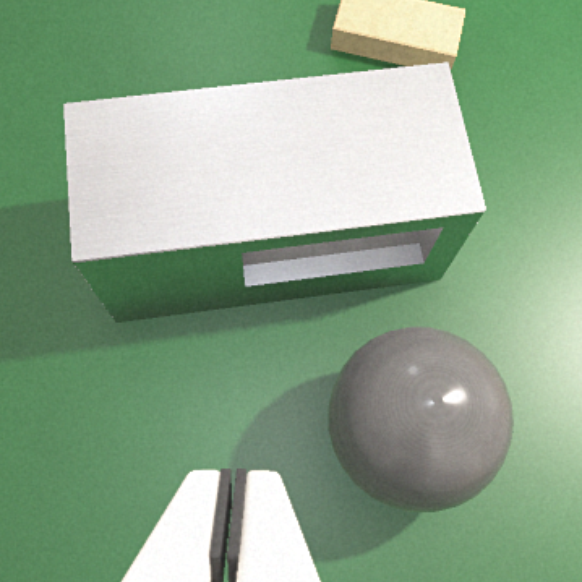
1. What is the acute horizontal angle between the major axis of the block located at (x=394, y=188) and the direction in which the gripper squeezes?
9°
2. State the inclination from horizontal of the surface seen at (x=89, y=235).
0°
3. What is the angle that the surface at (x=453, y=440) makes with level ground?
23°
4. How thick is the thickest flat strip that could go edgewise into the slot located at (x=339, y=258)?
3.6 centimeters
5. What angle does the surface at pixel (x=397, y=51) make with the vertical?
2°
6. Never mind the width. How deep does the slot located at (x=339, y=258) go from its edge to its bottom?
0.9 centimeters
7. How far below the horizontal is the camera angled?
71°
